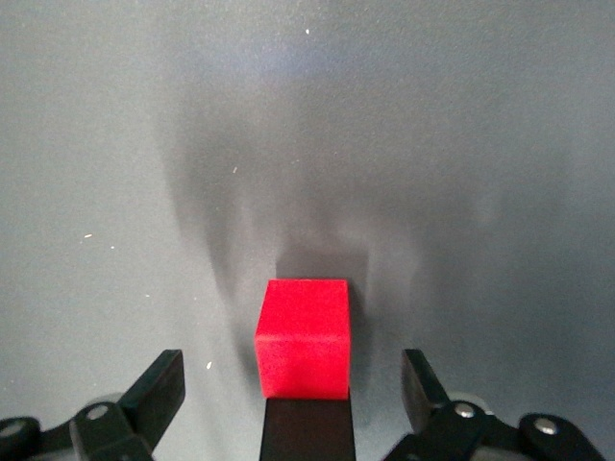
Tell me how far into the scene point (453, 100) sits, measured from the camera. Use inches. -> I'd say 5.5 in.
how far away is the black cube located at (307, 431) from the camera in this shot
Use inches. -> Its depth is about 5.3 in.
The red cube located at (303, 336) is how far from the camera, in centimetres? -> I'd estimate 13.3 cm.
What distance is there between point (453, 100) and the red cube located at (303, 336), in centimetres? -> They're about 10.5 cm apart.
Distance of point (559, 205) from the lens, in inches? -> Close to 5.9 in.
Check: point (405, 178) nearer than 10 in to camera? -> yes
